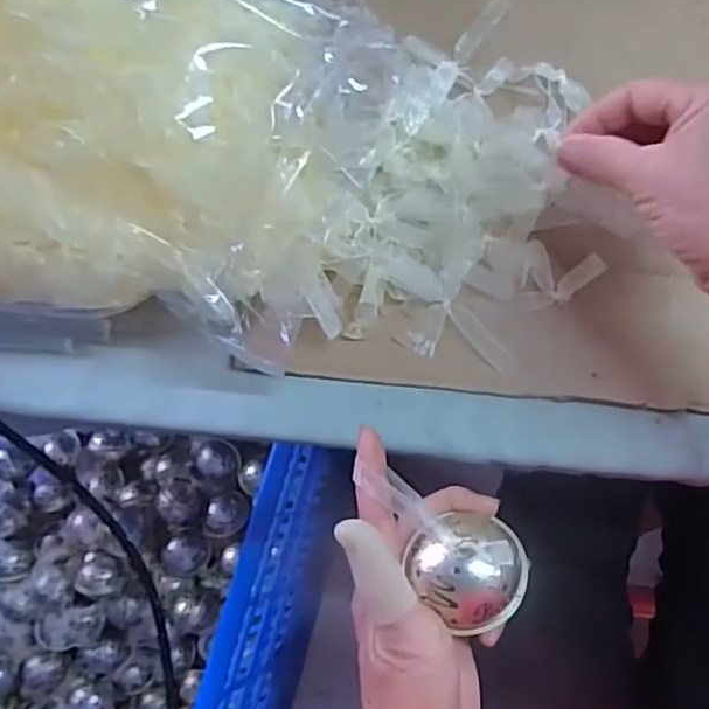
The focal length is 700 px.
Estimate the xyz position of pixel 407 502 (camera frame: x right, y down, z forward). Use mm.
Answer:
(29, 72, 339)

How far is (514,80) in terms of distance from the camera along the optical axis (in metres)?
0.414

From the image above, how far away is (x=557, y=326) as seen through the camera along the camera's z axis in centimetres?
37.9

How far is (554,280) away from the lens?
0.383 m

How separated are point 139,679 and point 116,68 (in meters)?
0.950

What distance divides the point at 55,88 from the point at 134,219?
2.27 inches

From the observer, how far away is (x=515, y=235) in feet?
1.219

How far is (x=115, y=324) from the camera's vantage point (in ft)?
1.409

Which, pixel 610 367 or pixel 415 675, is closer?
pixel 415 675

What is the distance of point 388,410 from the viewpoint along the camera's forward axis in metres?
0.390

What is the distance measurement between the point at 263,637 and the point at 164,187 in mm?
703

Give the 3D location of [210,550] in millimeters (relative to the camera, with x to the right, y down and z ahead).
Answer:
(-177, 267, 1019)

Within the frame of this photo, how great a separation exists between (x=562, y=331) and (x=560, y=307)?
13 millimetres

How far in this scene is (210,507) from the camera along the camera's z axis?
1016mm

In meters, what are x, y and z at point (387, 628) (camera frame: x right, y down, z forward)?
(0.018, 0.118, 0.303)

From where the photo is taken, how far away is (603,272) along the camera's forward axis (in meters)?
0.378

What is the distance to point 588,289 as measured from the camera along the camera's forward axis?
379 mm

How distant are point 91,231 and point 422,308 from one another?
16.1 cm

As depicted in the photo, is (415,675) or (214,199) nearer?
(415,675)

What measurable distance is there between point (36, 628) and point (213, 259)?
2.969 ft
